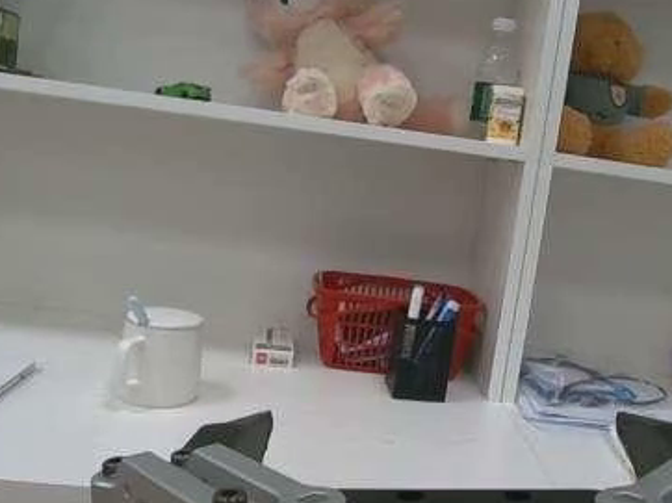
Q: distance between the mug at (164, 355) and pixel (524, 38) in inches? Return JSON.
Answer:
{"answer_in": 25.6}
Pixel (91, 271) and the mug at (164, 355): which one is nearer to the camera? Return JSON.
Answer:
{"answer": "mug at (164, 355)"}
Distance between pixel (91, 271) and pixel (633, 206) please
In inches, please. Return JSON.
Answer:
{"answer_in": 34.9}
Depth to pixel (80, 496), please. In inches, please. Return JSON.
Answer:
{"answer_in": 24.5}
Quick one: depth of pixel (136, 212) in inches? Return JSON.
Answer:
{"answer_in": 46.1}
